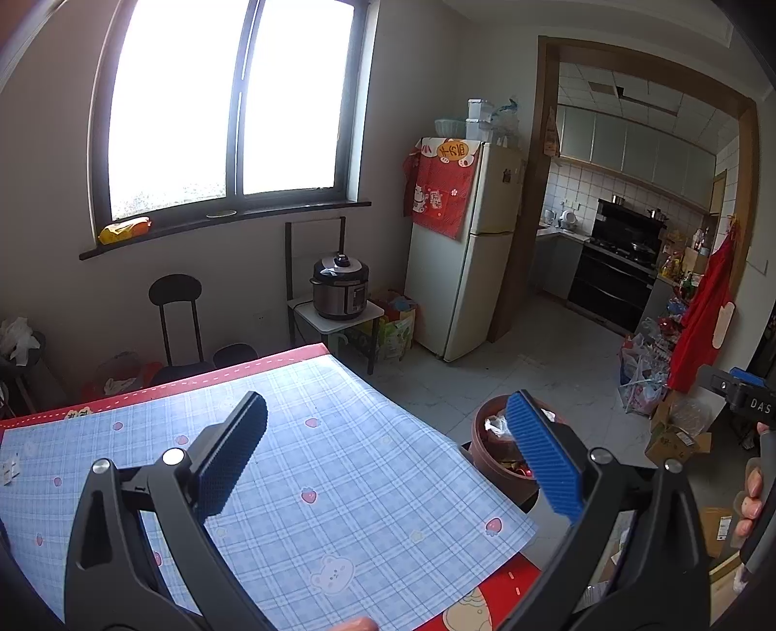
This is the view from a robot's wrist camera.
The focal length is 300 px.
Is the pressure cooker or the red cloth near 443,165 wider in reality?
red cloth
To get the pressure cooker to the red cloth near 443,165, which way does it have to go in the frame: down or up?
up
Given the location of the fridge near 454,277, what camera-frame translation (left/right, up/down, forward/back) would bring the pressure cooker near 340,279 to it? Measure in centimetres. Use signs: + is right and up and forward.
59.1, 5.2, 35.8
